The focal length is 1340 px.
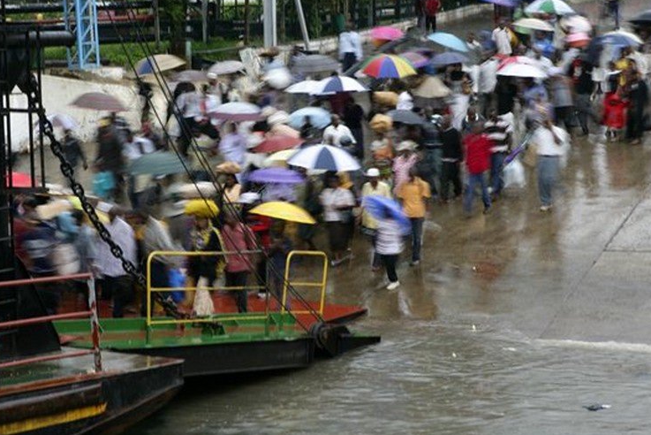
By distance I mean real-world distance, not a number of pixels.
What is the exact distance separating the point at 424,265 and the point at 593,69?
8.60 metres

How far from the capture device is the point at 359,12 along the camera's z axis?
135ft

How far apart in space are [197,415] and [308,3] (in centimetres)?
2560

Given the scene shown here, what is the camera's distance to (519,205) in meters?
20.7

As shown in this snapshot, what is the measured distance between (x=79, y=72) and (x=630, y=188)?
12.5 m

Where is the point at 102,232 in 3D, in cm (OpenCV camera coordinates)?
(-223, 15, 1343)

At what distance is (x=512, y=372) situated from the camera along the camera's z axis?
14.1 m

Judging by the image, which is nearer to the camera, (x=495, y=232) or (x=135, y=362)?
(x=135, y=362)

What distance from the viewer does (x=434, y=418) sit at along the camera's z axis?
1274cm

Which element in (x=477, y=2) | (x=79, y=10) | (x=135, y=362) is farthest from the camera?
(x=477, y=2)

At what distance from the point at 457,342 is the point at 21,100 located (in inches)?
535

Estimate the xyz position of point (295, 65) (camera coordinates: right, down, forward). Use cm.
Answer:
(-58, -290, 2574)

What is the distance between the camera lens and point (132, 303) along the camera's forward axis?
1513cm

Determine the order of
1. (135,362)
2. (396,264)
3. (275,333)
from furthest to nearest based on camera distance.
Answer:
(396,264), (275,333), (135,362)

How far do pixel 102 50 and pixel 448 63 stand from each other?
36.2 feet

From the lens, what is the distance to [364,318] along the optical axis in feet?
54.9

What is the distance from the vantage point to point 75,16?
3038cm

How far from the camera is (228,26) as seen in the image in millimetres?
35919

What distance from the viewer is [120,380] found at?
11938 millimetres

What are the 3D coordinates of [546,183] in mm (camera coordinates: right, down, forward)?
(3290, -507, 20038)

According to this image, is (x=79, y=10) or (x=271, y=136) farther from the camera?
(x=79, y=10)

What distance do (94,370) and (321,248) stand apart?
24.9ft

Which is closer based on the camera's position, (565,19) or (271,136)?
(271,136)
